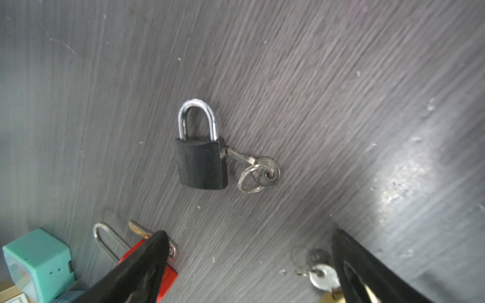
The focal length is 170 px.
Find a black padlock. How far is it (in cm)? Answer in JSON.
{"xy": [202, 167], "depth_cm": 10.0}
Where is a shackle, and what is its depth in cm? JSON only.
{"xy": [196, 102], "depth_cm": 9.7}
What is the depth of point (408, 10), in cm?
6.6
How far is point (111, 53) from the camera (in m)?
0.118
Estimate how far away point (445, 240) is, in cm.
8.0
